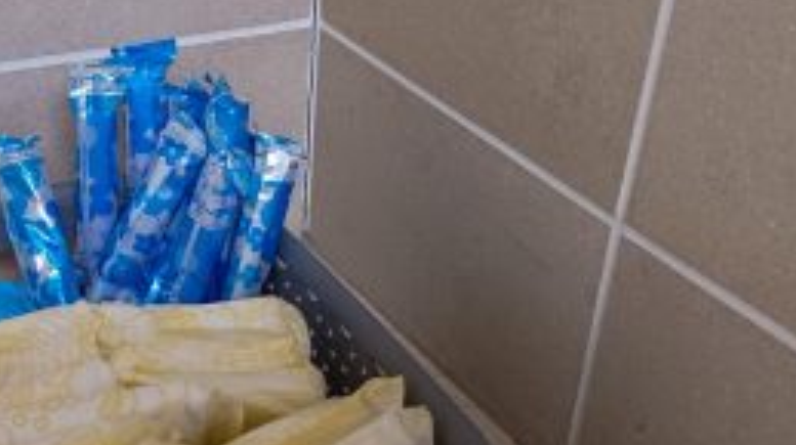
depth of the blue tampon wrapper at x=96, y=158: 83.4 cm
